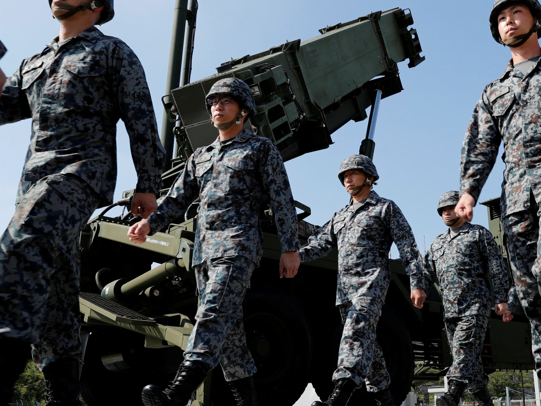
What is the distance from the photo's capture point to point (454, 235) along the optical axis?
20.2 feet

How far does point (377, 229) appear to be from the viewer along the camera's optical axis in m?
4.82

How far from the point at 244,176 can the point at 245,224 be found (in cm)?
29

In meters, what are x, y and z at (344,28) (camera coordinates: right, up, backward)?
(0.89, 2.11, -7.88)

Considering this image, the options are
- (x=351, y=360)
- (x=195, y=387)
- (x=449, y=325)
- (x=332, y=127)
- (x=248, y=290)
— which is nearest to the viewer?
(x=195, y=387)

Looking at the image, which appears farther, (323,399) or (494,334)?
(494,334)

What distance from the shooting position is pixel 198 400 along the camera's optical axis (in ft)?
15.0

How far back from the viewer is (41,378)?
4794 cm

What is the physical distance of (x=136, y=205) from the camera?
2.76 meters

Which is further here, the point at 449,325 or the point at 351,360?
the point at 449,325

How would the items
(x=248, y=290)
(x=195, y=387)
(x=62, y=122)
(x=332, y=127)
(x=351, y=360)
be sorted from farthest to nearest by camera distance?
(x=332, y=127)
(x=248, y=290)
(x=351, y=360)
(x=195, y=387)
(x=62, y=122)

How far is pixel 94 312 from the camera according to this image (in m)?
4.66

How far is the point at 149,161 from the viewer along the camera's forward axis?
9.06 feet

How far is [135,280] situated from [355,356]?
1.89 metres

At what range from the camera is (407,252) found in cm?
471

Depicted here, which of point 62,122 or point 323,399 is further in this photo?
point 323,399

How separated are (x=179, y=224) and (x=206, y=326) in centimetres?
168

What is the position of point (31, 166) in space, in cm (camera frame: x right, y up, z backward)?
(-92, 14, -258)

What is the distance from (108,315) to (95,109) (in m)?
2.24

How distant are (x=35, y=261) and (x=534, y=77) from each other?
7.69 feet

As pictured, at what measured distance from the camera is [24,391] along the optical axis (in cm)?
4657

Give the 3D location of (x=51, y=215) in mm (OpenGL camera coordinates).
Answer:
(-791, -45, -2412)

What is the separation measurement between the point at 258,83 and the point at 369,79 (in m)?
2.27
